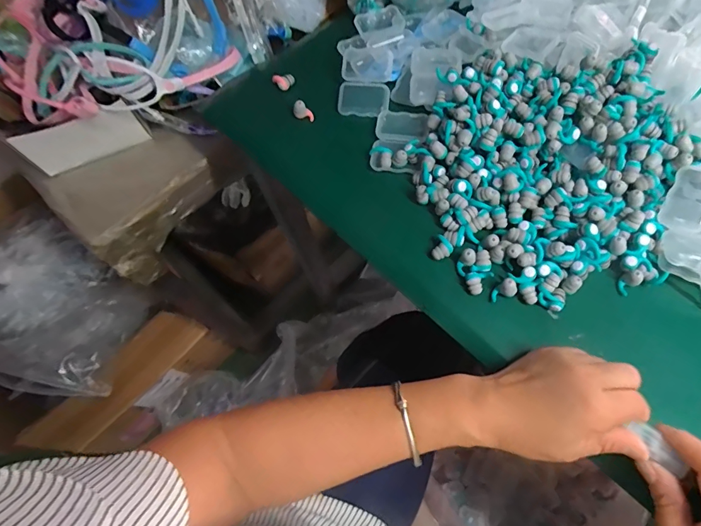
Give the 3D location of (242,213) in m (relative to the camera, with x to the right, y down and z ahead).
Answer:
(-0.217, -0.103, 0.892)

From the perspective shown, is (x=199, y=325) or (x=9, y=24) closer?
(x=9, y=24)

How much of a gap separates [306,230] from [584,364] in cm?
55.9

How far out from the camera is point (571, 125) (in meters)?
0.359

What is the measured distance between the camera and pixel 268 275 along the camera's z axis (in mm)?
1051

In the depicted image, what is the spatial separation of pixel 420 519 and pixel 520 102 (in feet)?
1.590

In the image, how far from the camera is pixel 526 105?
0.385m

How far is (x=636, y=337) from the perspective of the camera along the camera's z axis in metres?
0.330

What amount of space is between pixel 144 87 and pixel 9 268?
2.109ft

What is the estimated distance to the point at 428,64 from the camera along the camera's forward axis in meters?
0.451

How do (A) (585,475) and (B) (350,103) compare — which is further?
(A) (585,475)

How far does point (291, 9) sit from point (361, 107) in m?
0.188

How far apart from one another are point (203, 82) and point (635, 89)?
0.478 metres

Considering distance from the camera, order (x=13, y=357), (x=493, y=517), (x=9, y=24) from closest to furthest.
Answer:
(x=9, y=24), (x=493, y=517), (x=13, y=357)

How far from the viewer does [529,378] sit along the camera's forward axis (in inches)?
11.35

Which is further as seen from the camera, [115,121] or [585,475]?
[585,475]

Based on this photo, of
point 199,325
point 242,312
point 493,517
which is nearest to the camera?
point 493,517

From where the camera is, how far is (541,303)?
1.118 feet

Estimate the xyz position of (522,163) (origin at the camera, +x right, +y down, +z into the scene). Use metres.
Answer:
(0.166, -0.095, 0.380)

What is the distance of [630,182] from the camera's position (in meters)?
0.347

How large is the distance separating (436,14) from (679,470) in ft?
1.647

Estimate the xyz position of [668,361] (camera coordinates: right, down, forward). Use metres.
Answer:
(0.266, 0.082, 0.319)

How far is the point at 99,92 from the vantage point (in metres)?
0.509
